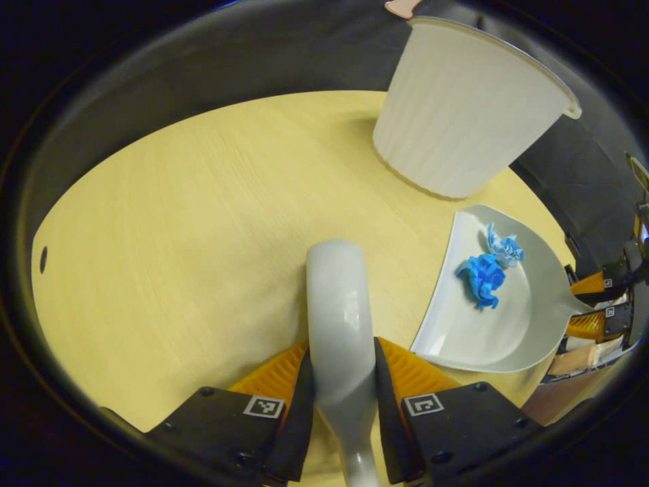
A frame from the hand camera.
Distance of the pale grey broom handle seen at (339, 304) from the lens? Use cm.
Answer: 12.0 cm
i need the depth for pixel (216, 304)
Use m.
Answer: 0.156 m
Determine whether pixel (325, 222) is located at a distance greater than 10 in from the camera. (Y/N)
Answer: N
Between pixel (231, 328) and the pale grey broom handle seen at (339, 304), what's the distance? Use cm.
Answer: 9.5 cm
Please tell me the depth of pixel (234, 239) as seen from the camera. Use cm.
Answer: 18.4 cm
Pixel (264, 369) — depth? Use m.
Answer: 0.101 m
